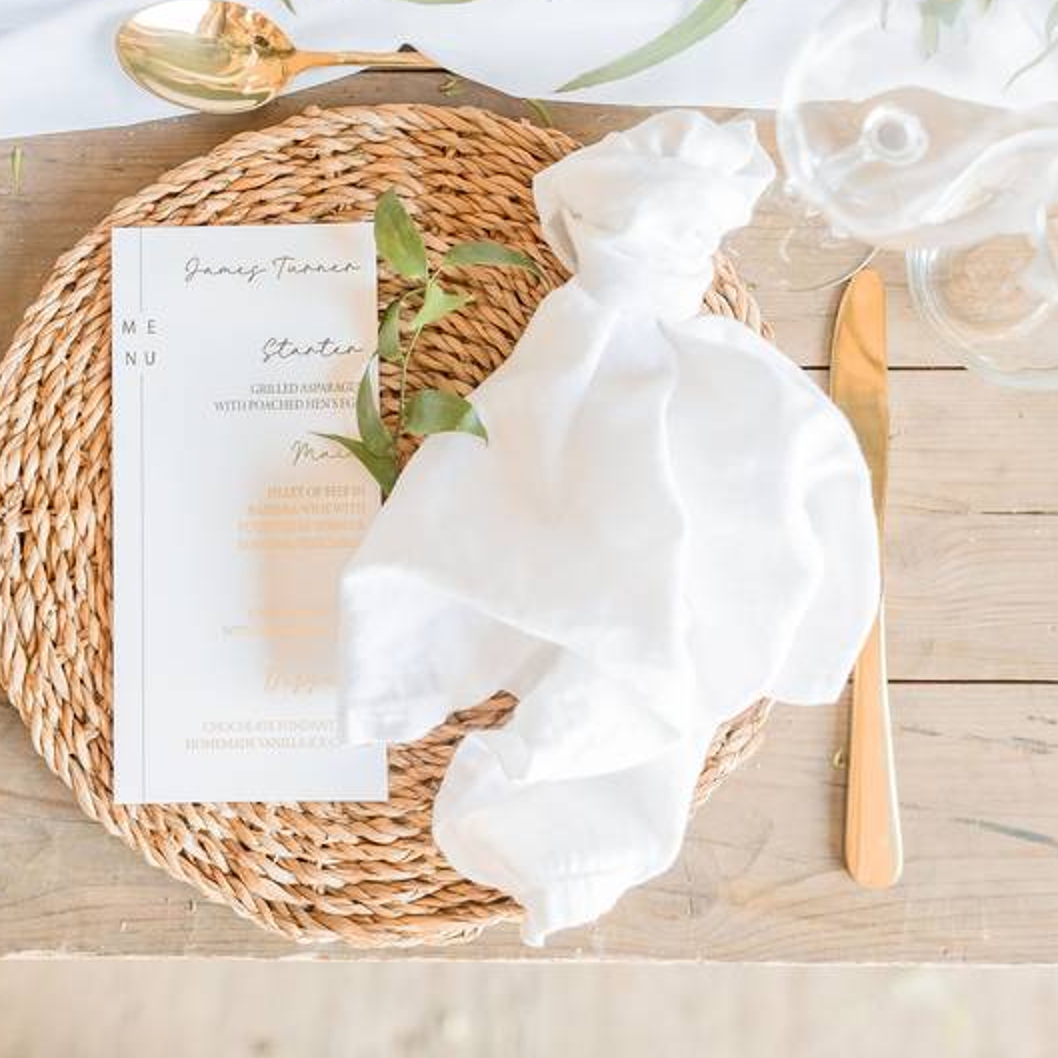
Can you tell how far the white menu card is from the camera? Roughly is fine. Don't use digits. seventy-three centimetres
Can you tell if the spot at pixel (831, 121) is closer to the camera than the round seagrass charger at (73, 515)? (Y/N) Y
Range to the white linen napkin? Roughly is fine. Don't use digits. sixty-six centimetres
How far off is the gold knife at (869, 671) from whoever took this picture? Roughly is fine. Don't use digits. seventy-three centimetres
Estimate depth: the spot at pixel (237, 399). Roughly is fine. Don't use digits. seventy-three centimetres
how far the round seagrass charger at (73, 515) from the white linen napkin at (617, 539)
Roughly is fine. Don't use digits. twenty-one centimetres
